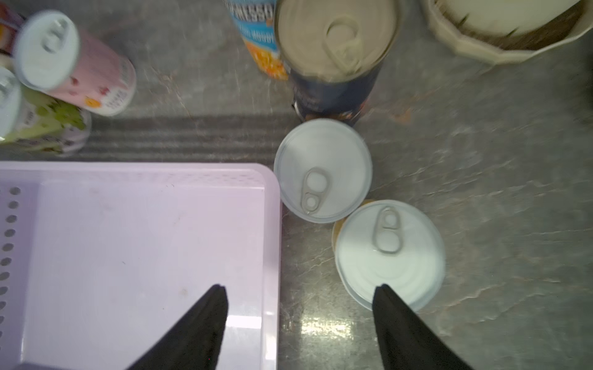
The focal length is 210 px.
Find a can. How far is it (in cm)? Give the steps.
Position in the image: (66, 64)
Endpoints: (53, 97), (94, 38)
Apparent span = √((94 - 53)² + (97 - 38)²) = 72 px
Physical span ≈ 6.8 cm
Distance = focal length · physical span / apparent span = 210 · 6.8 / 72 = 19.8 cm
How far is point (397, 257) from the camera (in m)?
0.151
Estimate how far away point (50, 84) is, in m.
0.194
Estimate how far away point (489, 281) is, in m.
0.193
